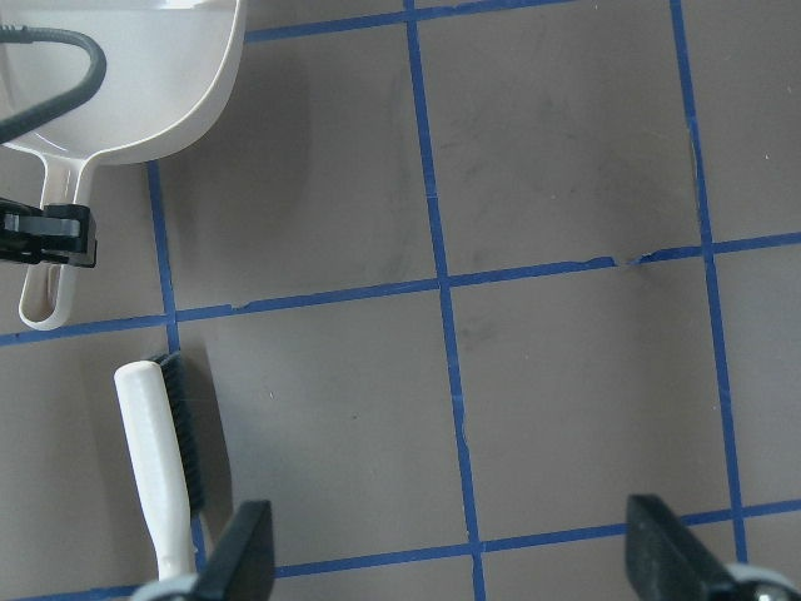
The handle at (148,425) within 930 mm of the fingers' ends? yes
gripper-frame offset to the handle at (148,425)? left 217 mm, down 69 mm, forward 297 mm
